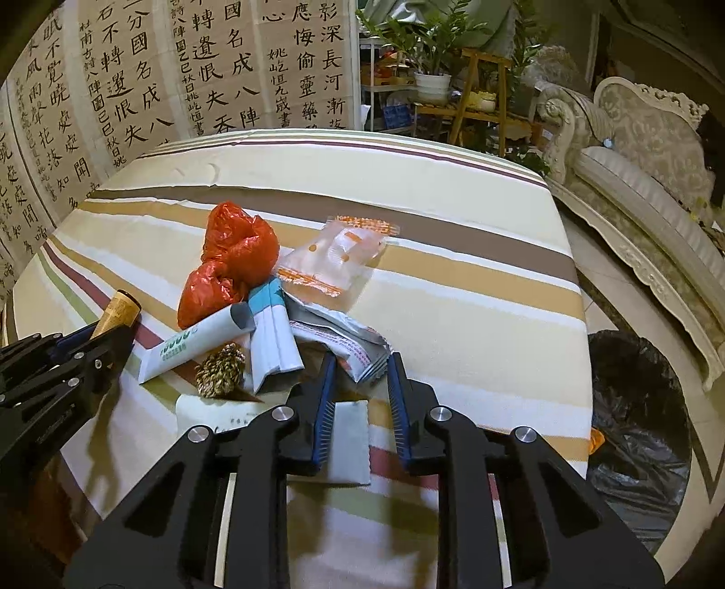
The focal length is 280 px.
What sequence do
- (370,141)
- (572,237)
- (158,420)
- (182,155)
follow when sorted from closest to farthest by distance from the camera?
(158,420), (370,141), (182,155), (572,237)

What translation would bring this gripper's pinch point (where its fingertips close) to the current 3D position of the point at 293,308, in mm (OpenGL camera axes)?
(-36, 29, -9)

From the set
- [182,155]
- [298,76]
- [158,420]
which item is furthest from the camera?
[298,76]

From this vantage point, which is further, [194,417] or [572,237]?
[572,237]

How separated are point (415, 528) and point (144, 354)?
175mm

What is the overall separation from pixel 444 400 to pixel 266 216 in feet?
0.607

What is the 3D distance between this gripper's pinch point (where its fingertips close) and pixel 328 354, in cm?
2.3

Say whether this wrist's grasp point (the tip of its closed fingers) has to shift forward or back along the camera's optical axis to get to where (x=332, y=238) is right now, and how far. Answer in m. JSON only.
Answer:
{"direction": "forward", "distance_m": 0.033}

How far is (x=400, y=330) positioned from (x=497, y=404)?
0.204ft

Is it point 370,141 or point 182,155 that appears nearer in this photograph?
point 370,141

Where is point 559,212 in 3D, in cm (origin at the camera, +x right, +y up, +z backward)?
(113.9, 46.5, -128.5)

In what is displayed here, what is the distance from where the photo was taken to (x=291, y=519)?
0.084m

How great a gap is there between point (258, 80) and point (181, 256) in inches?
33.32

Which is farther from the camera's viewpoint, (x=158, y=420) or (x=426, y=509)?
(x=158, y=420)

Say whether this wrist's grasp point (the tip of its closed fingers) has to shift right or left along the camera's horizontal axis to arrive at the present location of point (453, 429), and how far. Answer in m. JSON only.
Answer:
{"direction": "right", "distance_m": 0.024}

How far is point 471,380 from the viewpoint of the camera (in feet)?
0.403

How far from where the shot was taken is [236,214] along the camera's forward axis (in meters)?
0.143

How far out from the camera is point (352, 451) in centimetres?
10.1

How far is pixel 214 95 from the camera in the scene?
633mm

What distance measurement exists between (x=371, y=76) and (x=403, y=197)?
1.150 metres

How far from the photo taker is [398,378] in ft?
0.324

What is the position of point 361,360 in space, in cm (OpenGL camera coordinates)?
(-0.1, -2.9, -11.5)

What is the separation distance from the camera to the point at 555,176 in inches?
45.58

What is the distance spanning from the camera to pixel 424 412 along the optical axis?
0.263ft

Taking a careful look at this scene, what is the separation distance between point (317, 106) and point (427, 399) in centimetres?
105.5

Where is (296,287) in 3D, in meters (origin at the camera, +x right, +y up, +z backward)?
(-0.039, 0.003, -0.158)

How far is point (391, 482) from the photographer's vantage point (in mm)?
95
